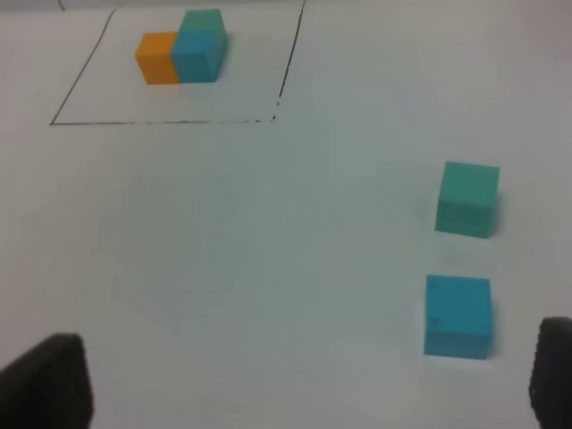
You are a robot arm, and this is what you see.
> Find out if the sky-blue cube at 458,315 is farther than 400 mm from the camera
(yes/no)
No
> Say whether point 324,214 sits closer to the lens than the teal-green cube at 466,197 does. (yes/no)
No
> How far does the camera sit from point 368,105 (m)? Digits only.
0.520
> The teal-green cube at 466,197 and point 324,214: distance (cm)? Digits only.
11.3
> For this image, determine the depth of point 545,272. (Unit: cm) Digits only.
38.4
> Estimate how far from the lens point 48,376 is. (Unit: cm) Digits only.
10.1
